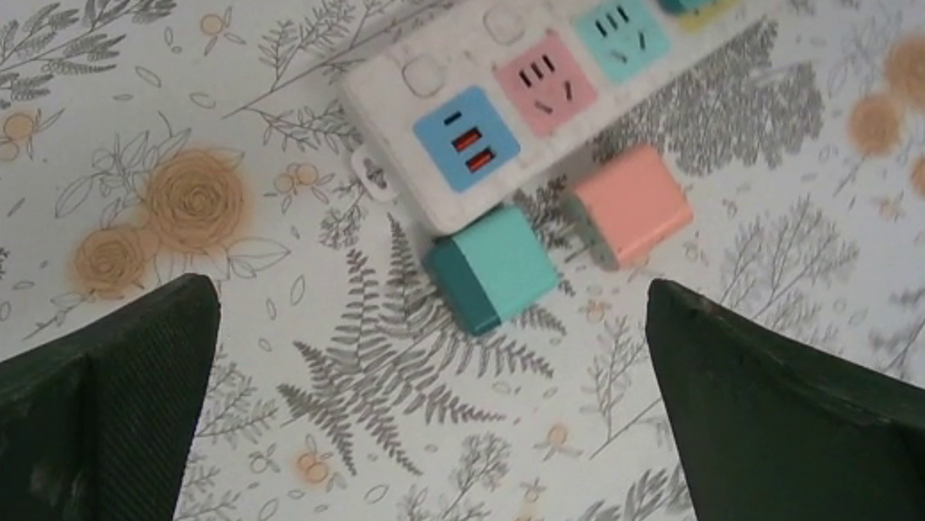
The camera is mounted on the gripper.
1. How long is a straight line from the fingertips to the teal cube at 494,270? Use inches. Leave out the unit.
5.5
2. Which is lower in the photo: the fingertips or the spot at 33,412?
the spot at 33,412
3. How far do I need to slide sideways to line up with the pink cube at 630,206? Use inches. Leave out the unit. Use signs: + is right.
3.4
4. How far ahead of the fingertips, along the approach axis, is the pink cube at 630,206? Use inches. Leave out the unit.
4.4
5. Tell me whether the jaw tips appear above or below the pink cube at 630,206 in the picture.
below
